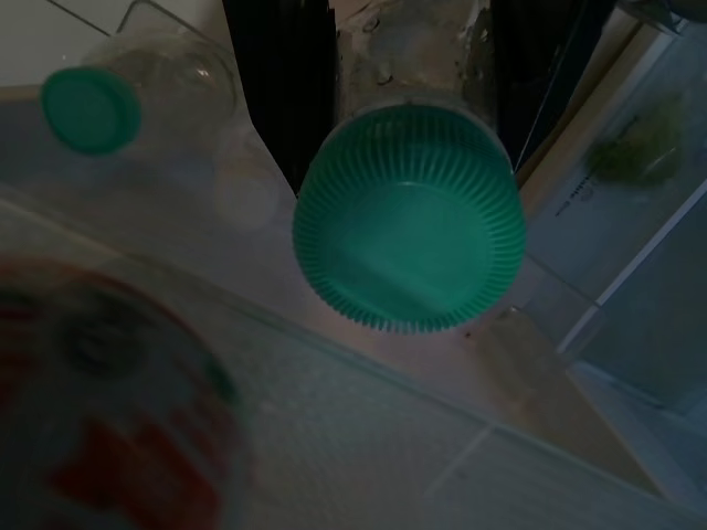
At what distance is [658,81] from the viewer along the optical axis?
0.32 metres

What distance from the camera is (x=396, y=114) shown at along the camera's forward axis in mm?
60

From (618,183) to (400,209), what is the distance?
1.174 feet

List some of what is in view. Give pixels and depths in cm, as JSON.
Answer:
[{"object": "green cap", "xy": [405, 226], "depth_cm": 6.2}]

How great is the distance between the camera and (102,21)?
12.84 inches

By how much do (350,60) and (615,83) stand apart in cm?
34.9

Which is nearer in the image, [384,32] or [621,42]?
[384,32]

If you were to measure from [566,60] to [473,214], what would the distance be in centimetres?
2.9

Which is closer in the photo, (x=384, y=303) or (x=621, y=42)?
(x=384, y=303)

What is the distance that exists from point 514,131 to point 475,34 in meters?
0.02

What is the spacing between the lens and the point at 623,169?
34.3cm

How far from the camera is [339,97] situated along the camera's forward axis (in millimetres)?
77

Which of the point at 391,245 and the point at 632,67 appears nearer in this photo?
the point at 391,245

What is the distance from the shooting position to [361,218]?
0.06m

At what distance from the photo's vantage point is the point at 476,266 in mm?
66

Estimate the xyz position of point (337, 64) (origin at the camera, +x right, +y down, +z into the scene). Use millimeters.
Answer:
(-3, -38, 77)

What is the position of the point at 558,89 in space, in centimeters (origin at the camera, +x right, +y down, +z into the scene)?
(3.2, -3.0, 6.9)

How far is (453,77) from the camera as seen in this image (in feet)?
0.23
